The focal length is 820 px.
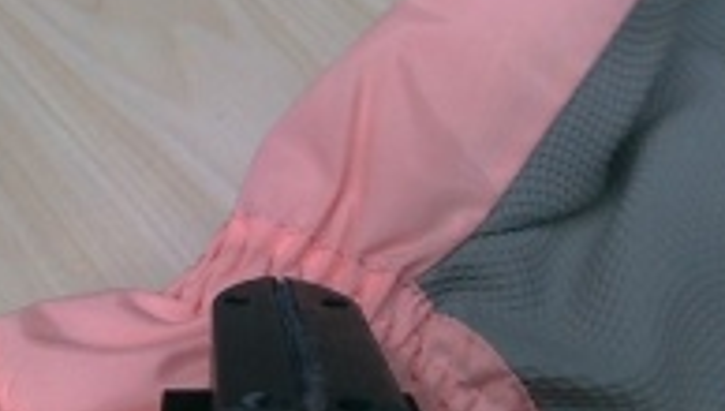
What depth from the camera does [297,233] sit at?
0.141m

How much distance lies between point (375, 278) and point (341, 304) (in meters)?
0.026

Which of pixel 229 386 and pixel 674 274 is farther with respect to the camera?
pixel 674 274

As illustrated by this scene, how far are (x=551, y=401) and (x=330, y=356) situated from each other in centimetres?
4.1

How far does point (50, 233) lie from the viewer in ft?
0.561

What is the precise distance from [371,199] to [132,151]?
74 millimetres

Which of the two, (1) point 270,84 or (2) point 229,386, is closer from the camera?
(2) point 229,386

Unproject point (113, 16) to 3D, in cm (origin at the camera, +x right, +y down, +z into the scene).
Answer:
(-6.5, -5.0, 21.1)

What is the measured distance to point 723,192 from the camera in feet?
0.481

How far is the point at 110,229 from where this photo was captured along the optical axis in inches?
6.78

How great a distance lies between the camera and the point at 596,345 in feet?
0.389

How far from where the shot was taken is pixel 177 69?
0.201 metres

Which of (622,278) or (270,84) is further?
(270,84)

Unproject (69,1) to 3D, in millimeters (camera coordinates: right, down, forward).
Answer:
(-79, -55, 214)

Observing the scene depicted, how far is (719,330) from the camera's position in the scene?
12.4 cm

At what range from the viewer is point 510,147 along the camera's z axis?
13.7 cm

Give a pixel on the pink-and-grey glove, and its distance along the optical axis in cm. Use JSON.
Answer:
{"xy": [603, 188], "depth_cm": 15.1}

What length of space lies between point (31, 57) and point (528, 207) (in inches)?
5.25
